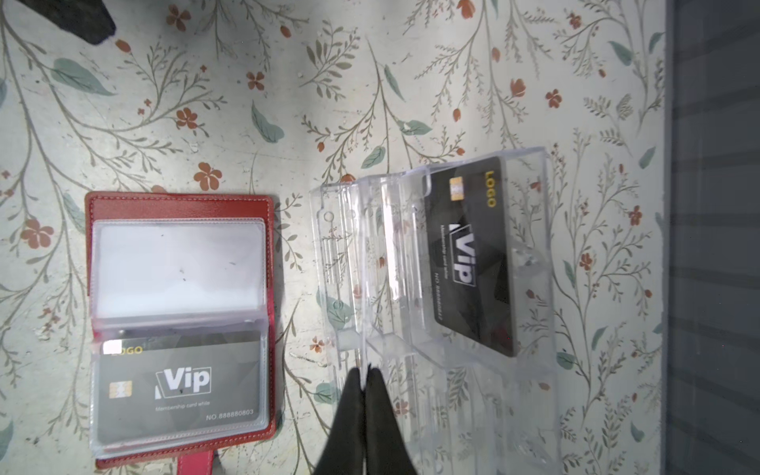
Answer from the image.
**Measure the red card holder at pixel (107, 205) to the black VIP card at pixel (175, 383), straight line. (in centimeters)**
Close to 10.8 cm.

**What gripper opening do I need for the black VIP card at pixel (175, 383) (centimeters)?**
Roughly 5.5 cm.

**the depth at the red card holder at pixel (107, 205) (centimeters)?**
Estimated at 15.8 cm.

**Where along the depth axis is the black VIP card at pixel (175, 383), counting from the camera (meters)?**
Around 0.161 m.

